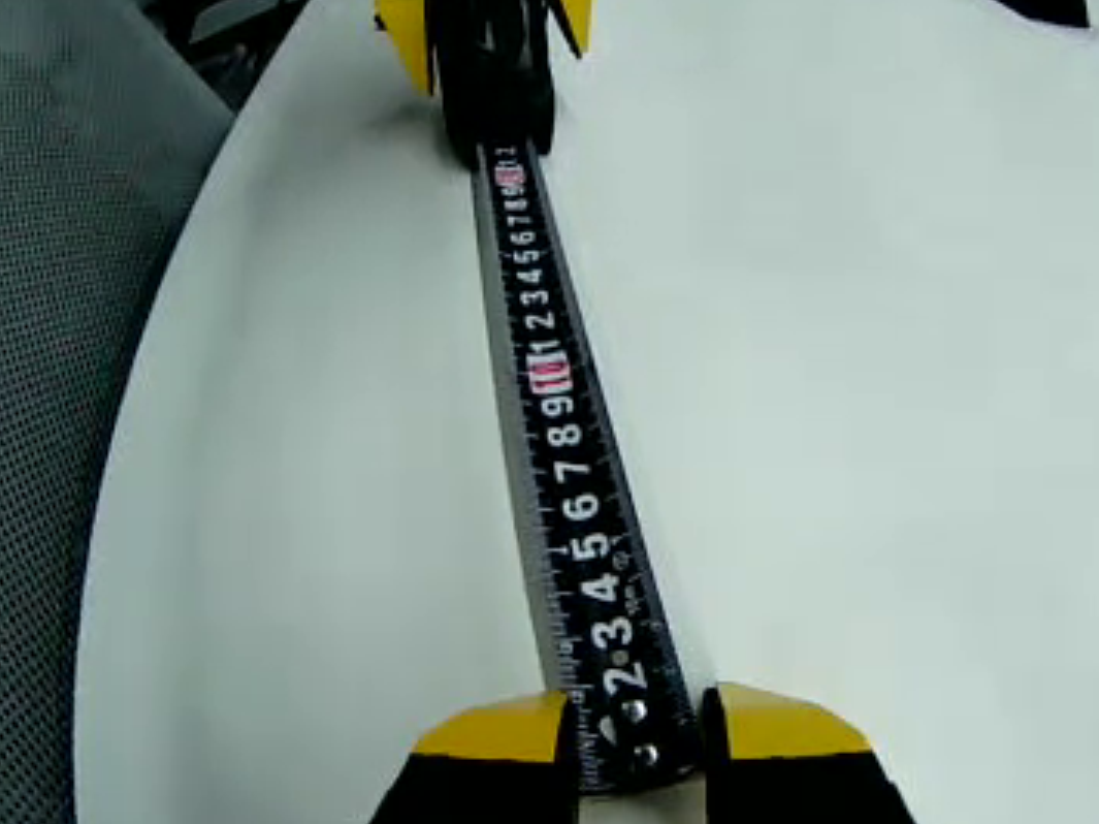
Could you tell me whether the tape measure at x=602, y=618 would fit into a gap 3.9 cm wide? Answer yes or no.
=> yes
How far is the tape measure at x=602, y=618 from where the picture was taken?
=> 13.2 cm
